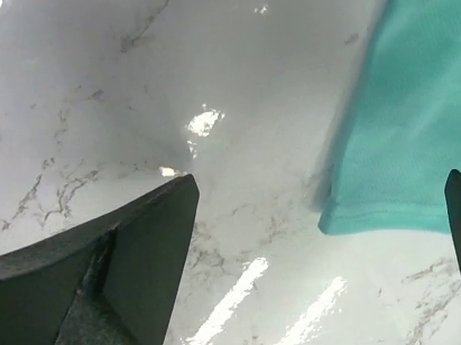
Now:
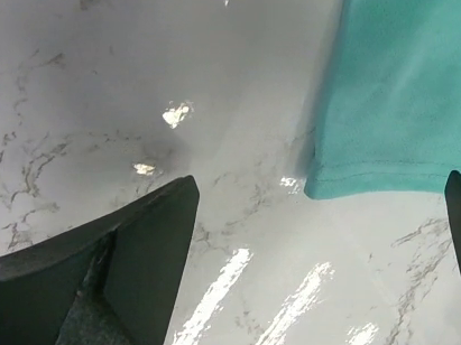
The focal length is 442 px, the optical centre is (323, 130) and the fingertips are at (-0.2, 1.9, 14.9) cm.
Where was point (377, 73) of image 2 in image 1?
[397, 117]
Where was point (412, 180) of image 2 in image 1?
[426, 221]
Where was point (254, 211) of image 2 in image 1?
[268, 241]
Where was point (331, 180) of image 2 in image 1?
[345, 217]
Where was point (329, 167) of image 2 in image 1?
[344, 205]
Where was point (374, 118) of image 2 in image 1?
[391, 159]
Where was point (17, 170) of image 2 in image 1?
[52, 192]
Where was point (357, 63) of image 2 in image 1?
[377, 107]
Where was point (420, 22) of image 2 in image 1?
[441, 72]
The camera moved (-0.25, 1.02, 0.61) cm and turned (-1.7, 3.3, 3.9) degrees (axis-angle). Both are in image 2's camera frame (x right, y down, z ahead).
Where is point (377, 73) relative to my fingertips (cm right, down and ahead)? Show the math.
Match in image 1: (397, 117)
Lens distortion: small
With the camera's turn undone = (397, 117) rotated by (1.7, -3.3, -3.9) degrees = (370, 100)
Disparity in y = 100 − 73 = 27 px
Pixels from centre = 100 − 130 = -30 px
Depth = (focal length × move down − pixels from centre × move ahead) / disparity = (442 × 1.02 − (-30) × 0.61) / 27 = (450.84 − (-18.3)) / 27 = 469.14 / 27 = 17.4 cm
Right of the camera = (x − centre x) × depth / focal length = (377 − 323) × 17.4 / 442 = 2.1 cm
Down from the camera = (y − centre y) × depth / focal length = (73 − 130) × 17.4 / 442 = -2.2 cm
Offset = (right, down, depth) − fingertips = (2.1, -2.2, 17.4) − (-0.2, 1.9, 14.9) = (2.3, -4.1, 2.5) cm
Between the fingers? no
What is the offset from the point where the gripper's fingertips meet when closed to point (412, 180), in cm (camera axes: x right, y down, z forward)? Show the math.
Match in image 1: (426, 221)
Lens distortion: small
With the camera's turn undone = (426, 221) rotated by (1.7, -3.3, -3.9) degrees = (404, 200)
Disparity in y = 200 − 180 = 20 px
Pixels from centre = 200 − 130 = 70 px
Depth = (focal length × move down − pixels from centre × move ahead) / disparity = (442 × 1.02 − 70 × 0.61) / 20 = (450.84 − 42.7) / 20 = 408.14 / 20 = 20.4 cm
Right of the camera = (x − centre x) × depth / focal length = (412 − 323) × 20.4 / 442 = 4.1 cm
Down from the camera = (y − centre y) × depth / focal length = (180 − 130) × 20.4 / 442 = 2.3 cm
Offset = (right, down, depth) − fingertips = (4.1, 2.3, 20.4) − (-0.2, 1.9, 14.9) = (4.3, 0.4, 5.5) cm
Between the fingers? no
